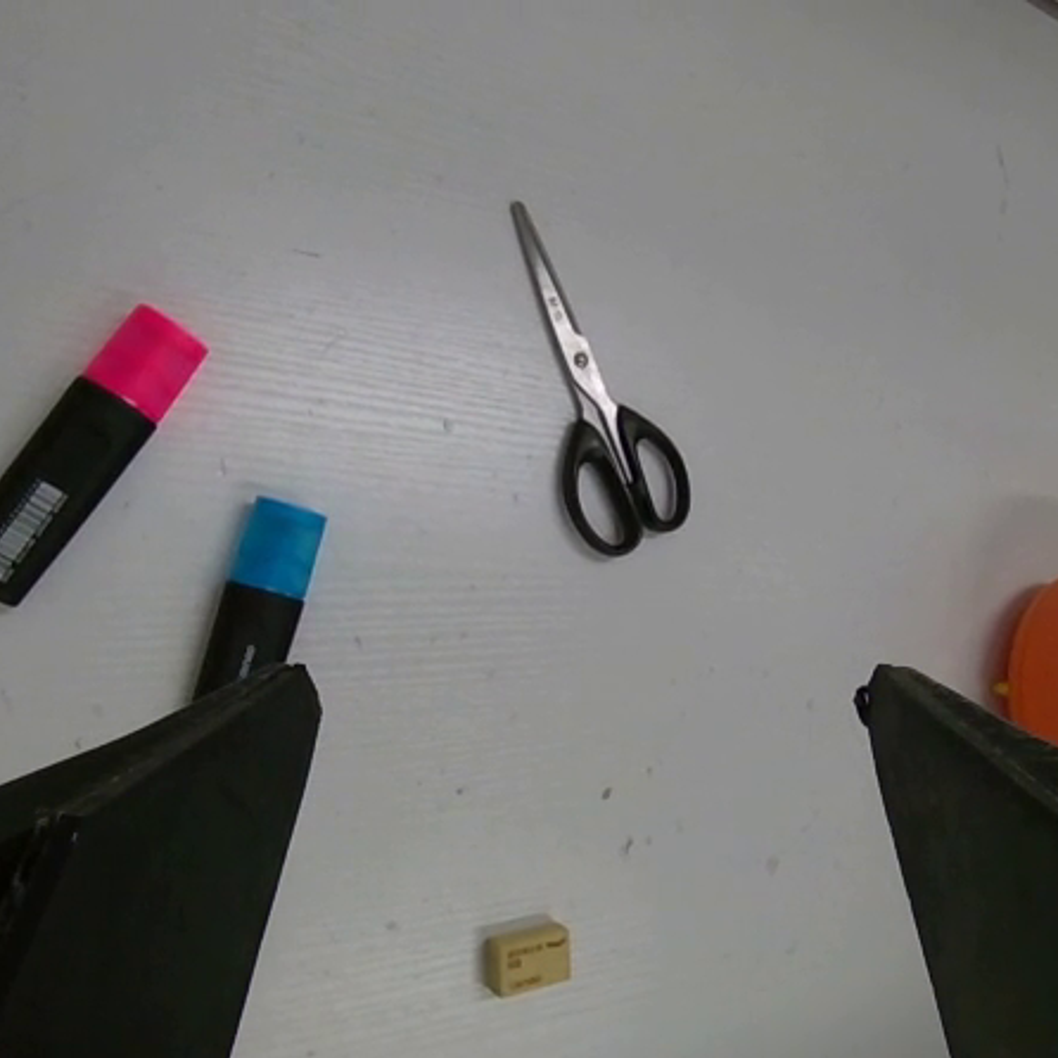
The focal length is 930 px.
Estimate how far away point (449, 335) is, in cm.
37.6
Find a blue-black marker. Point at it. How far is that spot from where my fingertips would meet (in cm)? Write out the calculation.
Where the fingertips would meet: pixel (589, 683), depth ≈ 14.9 cm
Blue-black marker: pixel (257, 615), depth ≈ 31.8 cm
Ahead = object depth - fingertip depth = 31.8 - 14.9 = 16.9 cm
Right of the fingertips ≈ -12.1 cm
Down from the fingertips ≈ -0.5 cm
Straight-line distance = √(ahead² + right² + down²) = √(16.9² + (-12.1)² + (-0.5)²) = 20.8 cm
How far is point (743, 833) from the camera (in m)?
0.454
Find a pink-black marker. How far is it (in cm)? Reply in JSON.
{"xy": [110, 409], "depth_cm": 29.4}
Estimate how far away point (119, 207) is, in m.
0.311
